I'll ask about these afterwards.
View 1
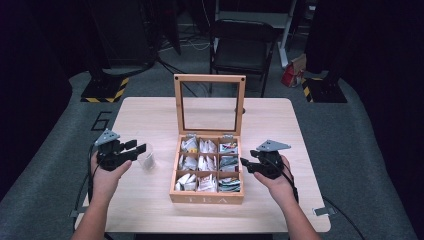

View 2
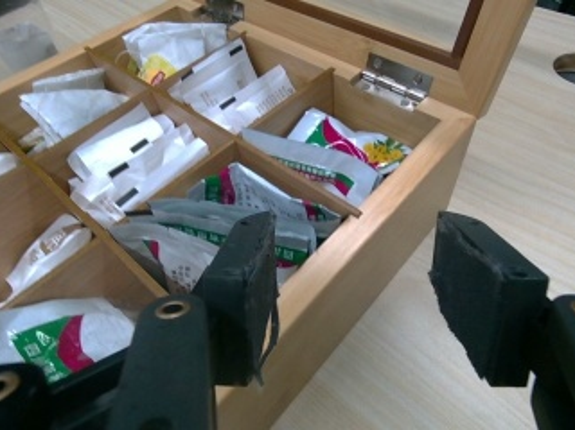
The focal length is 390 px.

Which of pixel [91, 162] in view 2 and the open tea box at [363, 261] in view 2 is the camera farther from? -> pixel [91, 162] in view 2
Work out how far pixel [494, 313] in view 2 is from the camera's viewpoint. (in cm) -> around 6.7cm
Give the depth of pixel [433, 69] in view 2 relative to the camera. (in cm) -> around 18.3cm
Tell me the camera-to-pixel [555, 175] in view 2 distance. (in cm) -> around 24.1cm
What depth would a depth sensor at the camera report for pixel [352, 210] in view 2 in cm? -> around 14.9cm
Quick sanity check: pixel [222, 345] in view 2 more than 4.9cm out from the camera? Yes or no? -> yes
